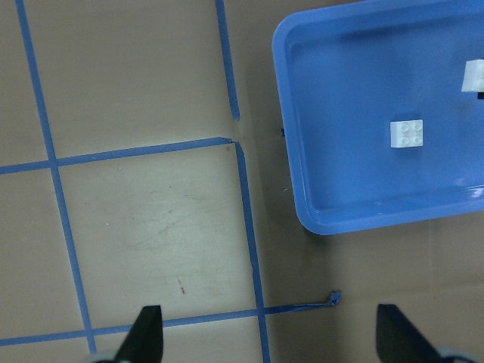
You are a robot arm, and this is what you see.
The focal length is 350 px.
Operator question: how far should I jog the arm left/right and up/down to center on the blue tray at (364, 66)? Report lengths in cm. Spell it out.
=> right: thirteen centimetres, up: seventeen centimetres
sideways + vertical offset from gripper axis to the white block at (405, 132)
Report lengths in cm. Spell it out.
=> right: eighteen centimetres, up: nine centimetres
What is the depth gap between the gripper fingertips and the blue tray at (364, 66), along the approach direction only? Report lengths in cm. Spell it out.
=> thirty centimetres
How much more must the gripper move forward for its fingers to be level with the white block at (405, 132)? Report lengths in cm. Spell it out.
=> twenty-eight centimetres
